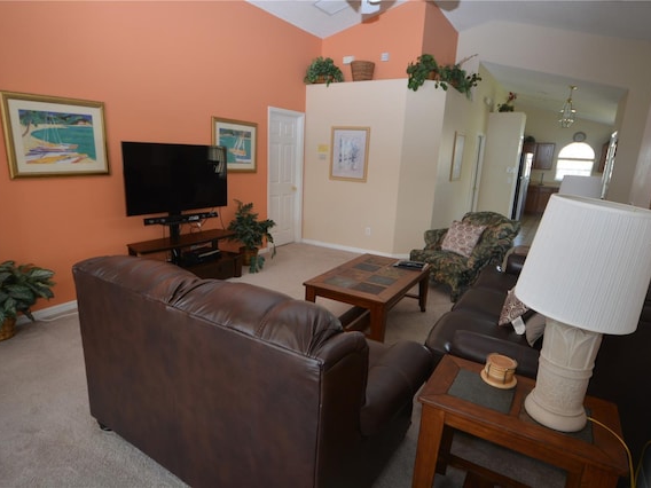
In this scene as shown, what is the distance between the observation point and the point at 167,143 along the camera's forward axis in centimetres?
391

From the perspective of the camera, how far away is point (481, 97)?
683 cm

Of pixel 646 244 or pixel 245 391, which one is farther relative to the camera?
pixel 245 391

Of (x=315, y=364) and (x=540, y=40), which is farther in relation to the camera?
(x=540, y=40)

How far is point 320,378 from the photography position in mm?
1062

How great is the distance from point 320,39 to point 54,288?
16.0ft

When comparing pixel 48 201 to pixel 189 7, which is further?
pixel 189 7

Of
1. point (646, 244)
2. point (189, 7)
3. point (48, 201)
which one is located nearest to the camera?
point (646, 244)

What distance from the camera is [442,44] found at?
5763 mm

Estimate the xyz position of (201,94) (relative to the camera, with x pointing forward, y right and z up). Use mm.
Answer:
(4309, -1381, 1661)

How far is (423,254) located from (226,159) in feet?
8.13

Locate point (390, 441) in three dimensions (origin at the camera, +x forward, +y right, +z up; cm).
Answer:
(174, 29, -89)

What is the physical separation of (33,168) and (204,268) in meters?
1.65

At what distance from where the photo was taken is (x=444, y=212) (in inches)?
242

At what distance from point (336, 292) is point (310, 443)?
1773 mm

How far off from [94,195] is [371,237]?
3.58 meters

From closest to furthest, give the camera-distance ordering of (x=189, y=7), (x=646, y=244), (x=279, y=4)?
1. (x=646, y=244)
2. (x=189, y=7)
3. (x=279, y=4)

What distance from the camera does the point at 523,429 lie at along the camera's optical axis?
1.23 meters

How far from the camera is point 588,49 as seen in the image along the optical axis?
529 cm

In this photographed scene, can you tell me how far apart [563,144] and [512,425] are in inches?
452

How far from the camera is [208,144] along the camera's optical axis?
176 inches

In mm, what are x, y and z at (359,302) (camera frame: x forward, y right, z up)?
(2786, 243, -424)

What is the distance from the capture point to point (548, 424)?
124 centimetres
